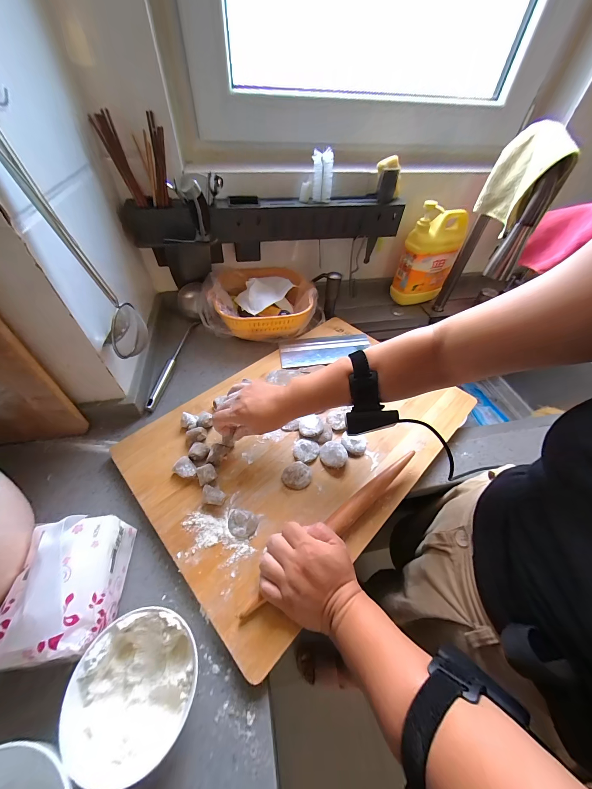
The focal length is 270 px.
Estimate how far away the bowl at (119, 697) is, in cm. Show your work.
Opposite edges: (169, 609), (80, 788)
Actual size ≈ 20.1 cm
Size in pixels = √((169 - 80)² + (788 - 609)²) = 200 px
Depth = focal length × actual size / size in pixels = 270 × 20.1 / 200 = 27.1 cm
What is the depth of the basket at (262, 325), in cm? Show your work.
Opposite edges: (213, 303), (316, 303)
Actual size ≈ 25.5 cm
Size in pixels = 316 - 213 = 103 px
Depth = focal length × actual size / size in pixels = 270 × 25.5 / 103 = 66.8 cm
